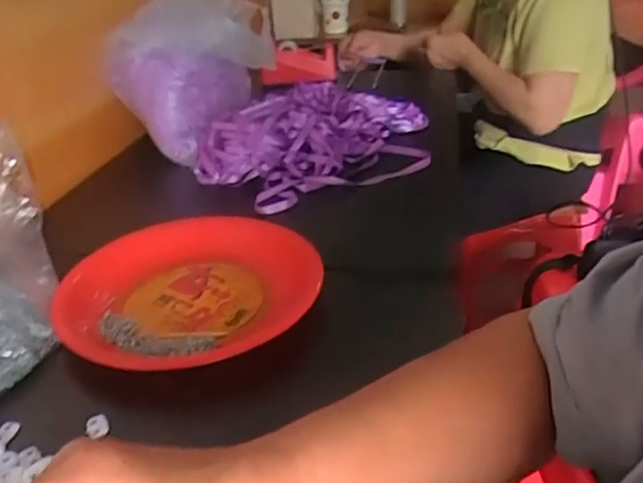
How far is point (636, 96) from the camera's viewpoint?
1.996 meters

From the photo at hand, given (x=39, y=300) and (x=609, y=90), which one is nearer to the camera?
(x=39, y=300)

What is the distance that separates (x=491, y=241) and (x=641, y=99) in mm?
1086

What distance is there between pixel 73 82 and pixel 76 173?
20.3cm

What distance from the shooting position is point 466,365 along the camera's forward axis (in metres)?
0.354

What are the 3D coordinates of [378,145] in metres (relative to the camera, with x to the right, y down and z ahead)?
(0.082, -0.137, 0.873)

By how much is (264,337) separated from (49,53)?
1.974ft

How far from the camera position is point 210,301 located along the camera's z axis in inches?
21.45

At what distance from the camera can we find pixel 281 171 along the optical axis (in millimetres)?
784

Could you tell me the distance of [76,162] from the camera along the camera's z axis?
1.022m

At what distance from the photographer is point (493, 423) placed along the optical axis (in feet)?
1.087

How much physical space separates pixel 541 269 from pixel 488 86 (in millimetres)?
413

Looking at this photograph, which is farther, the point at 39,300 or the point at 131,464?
the point at 39,300

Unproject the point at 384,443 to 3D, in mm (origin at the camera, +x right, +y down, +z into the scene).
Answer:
(30, 98, 295)

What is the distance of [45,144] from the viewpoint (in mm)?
995

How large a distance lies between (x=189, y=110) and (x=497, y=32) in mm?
766

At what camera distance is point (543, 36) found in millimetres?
1296

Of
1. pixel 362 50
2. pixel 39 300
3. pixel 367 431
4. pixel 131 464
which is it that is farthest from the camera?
pixel 362 50

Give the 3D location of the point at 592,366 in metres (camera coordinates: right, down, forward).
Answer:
(0.140, 0.065, 0.316)

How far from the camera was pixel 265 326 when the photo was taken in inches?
19.90

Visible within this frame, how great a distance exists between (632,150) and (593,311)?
165.1 centimetres

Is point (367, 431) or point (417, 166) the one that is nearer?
point (367, 431)

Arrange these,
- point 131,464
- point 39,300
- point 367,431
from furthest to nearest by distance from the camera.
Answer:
point 39,300, point 367,431, point 131,464
